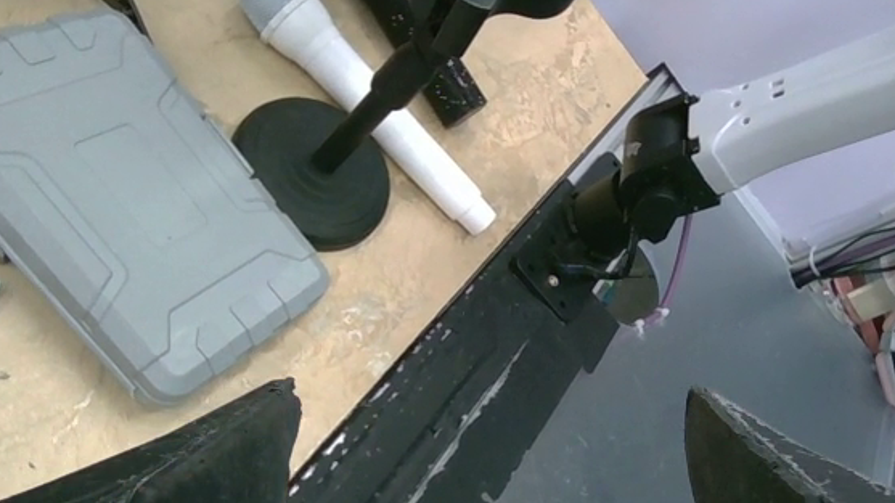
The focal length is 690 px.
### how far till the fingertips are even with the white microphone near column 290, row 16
0.351 meters

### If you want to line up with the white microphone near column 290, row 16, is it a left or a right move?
Left

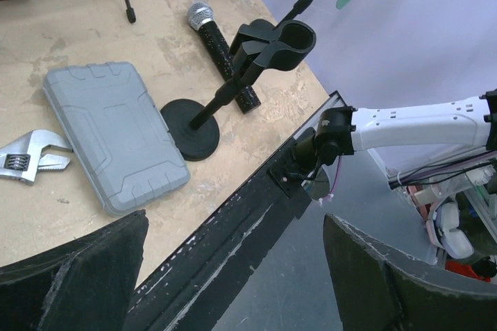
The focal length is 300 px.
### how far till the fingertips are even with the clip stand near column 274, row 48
0.225 meters

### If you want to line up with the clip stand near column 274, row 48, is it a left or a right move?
Right

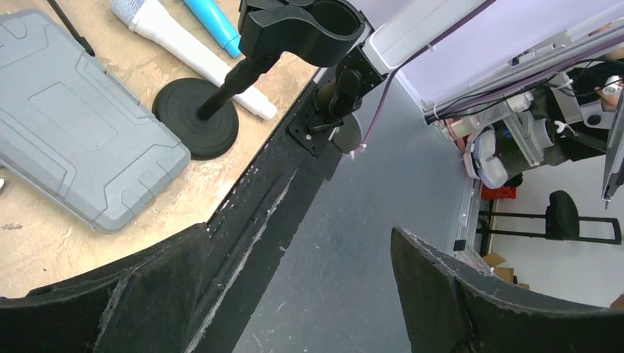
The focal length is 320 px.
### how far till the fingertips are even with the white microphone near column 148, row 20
0.299 meters

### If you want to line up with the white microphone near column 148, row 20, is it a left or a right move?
Left

